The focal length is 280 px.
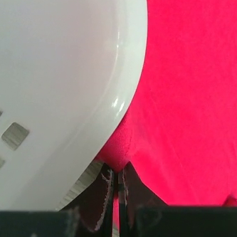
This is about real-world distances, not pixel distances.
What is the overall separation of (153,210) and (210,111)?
32.2 cm

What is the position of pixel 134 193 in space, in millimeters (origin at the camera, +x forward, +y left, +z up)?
(93, -5, -25)

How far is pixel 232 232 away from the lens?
0.104ft

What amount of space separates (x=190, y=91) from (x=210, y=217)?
277 millimetres

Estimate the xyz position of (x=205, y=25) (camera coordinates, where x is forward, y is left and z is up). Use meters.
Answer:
(0.285, -0.088, 0.094)

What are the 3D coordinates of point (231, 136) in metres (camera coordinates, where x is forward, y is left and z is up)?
(0.391, -0.160, -0.025)

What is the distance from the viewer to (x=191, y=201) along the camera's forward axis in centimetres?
35.4

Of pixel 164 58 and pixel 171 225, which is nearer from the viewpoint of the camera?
pixel 171 225

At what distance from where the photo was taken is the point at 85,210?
78 mm

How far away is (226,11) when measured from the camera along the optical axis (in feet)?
0.996

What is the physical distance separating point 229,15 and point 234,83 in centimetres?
8.8

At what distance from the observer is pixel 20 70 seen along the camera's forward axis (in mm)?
158

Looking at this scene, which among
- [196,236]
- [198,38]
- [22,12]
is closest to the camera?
[196,236]

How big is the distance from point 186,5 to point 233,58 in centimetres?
11.7

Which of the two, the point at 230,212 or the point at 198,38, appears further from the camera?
the point at 198,38

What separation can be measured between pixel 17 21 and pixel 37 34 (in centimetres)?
1.3

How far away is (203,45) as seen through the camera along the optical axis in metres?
0.293

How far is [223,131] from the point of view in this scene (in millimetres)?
370

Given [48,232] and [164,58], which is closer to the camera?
[48,232]

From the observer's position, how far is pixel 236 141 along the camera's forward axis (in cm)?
40.6

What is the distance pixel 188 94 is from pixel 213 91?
0.048m

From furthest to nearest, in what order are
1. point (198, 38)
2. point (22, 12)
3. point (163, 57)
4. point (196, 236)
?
point (198, 38)
point (163, 57)
point (22, 12)
point (196, 236)

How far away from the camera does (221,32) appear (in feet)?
1.011
